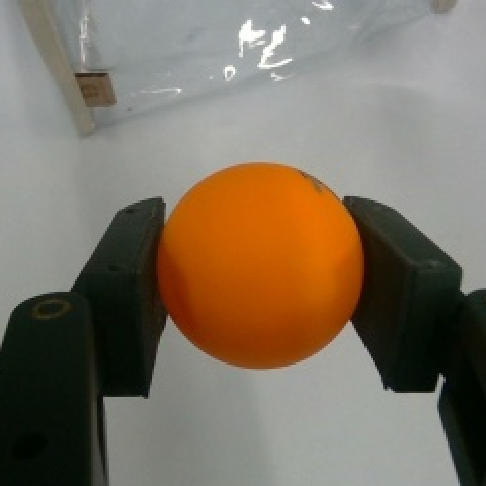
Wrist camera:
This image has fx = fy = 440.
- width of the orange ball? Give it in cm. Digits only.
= 4.2
